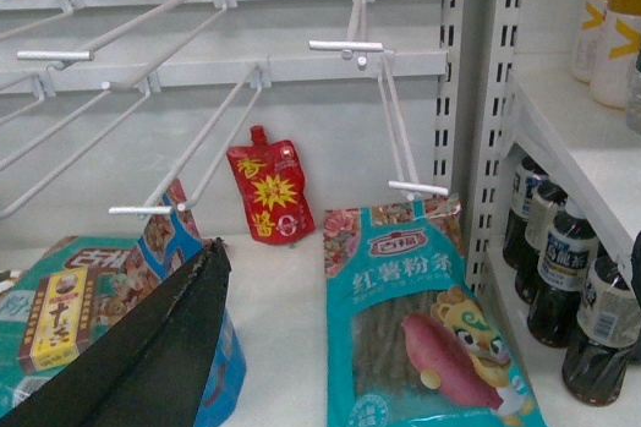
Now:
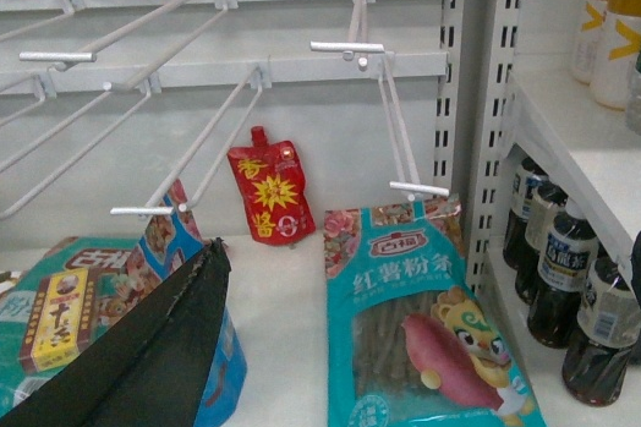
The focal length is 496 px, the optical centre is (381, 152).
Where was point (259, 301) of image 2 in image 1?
[259, 301]
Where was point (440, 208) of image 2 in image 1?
[440, 208]
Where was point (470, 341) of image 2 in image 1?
[469, 341]
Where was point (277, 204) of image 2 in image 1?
[276, 204]
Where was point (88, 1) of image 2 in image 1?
[87, 0]
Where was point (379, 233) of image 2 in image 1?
[379, 232]
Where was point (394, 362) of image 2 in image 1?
[394, 362]
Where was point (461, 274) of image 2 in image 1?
[461, 274]
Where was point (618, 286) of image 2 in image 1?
[618, 286]
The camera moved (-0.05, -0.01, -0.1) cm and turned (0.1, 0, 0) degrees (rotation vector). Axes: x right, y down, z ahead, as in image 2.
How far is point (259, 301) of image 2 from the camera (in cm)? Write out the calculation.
Match in image 1: (259, 301)
Lens distortion: small
Without the rotation = (259, 301) rotated by (-0.1, 0, 0) degrees = (259, 302)
Disparity in y = 302 - 301 = 1 px, too small to triangulate
Depth by eye ≈ 61.5 cm
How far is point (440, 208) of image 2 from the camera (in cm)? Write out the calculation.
Match in image 1: (440, 208)
Lens distortion: small
Without the rotation = (440, 208) rotated by (-0.1, 0, 0) degrees = (440, 209)
Disparity in y = 209 - 208 = 1 px, too small to triangulate
Depth by eye ≈ 71.9 cm
